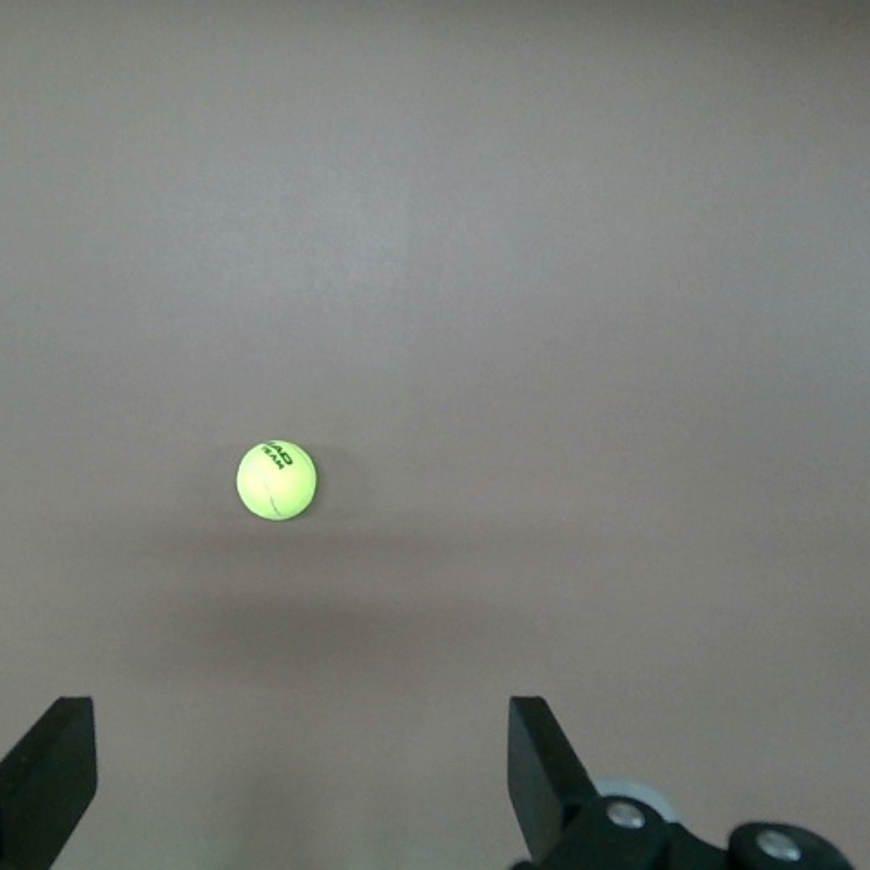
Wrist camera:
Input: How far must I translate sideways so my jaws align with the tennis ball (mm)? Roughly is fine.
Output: left by 48 mm
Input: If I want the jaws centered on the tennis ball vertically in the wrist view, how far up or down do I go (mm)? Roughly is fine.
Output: up by 4 mm
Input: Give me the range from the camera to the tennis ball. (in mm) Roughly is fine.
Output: 563 mm
